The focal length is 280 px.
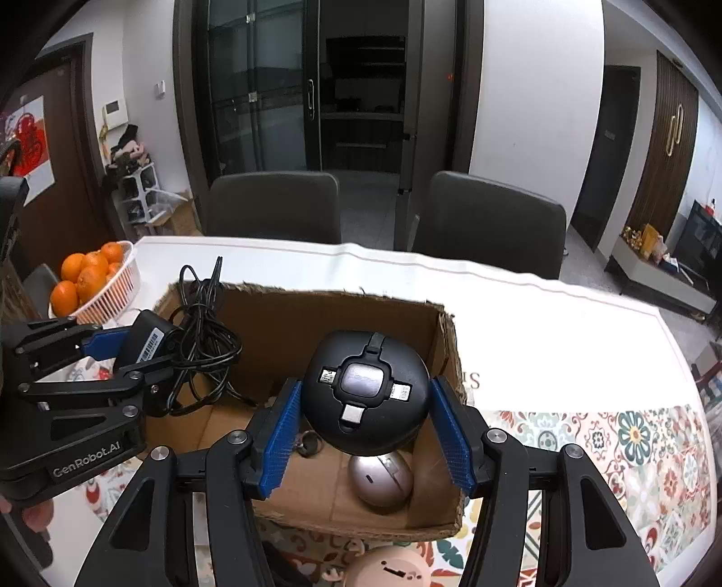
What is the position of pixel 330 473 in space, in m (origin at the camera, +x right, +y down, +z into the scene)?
(-0.033, 0.154, 0.230)

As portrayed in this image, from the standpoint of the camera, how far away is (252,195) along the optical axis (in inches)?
22.40

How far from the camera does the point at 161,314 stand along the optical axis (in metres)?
0.186

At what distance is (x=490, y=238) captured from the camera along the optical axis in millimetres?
595

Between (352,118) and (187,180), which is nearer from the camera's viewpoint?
(187,180)

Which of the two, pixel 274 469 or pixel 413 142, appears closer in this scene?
pixel 274 469

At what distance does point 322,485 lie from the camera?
222mm

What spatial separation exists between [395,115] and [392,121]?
0.308ft

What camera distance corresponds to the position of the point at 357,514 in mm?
202

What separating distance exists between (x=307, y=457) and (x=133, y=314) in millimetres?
417

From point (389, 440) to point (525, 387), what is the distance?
0.955 ft

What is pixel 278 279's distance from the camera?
1.470 ft

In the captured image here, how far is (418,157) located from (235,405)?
1.418 meters

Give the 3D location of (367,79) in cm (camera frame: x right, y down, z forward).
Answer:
(3.4, -253.0, 226.7)

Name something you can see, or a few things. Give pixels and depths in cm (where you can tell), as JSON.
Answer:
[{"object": "box", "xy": [289, 316], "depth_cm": 21.1}, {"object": "silver mouse", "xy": [381, 481], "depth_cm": 19.8}, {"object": "round black cable reel", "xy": [366, 398]}, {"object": "patterned cloth", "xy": [623, 456]}]

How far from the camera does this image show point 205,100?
103.5 cm

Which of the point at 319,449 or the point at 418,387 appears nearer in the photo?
the point at 418,387

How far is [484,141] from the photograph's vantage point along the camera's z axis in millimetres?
946
